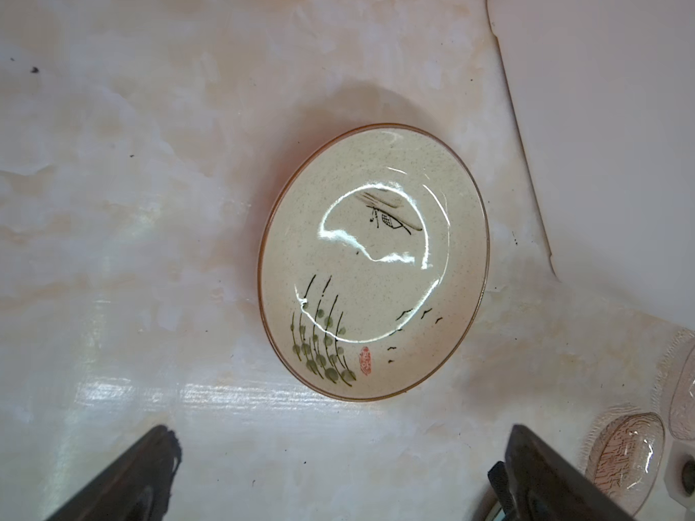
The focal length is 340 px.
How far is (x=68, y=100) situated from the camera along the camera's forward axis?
17.2cm

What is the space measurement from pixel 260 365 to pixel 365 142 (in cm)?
15.9

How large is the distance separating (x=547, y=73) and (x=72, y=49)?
11.65 inches

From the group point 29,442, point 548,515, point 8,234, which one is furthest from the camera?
point 29,442

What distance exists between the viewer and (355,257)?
24.9cm

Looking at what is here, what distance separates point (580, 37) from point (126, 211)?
0.956ft

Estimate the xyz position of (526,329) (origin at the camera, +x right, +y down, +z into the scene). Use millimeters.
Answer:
(179, 64, 351)

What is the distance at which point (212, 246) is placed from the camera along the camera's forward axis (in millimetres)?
215

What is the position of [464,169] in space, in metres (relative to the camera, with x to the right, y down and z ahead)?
(0.083, -0.061, 0.242)

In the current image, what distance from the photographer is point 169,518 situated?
0.24m

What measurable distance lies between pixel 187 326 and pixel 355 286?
115 millimetres

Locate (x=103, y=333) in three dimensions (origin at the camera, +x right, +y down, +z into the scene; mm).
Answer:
(-144, 40, 199)

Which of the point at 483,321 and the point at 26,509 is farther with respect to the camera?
the point at 483,321

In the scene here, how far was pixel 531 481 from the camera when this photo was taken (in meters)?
0.09

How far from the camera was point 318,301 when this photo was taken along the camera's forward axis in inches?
9.62

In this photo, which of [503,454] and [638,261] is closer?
[638,261]

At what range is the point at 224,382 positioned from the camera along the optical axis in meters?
0.23

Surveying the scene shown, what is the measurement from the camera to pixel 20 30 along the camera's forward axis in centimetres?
15.9

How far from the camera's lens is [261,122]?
0.21 meters

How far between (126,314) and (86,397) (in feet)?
0.17

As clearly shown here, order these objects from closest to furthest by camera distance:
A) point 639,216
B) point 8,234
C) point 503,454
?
point 8,234 → point 639,216 → point 503,454

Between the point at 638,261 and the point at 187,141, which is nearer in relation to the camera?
the point at 187,141

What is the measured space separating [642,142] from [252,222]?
0.819 feet
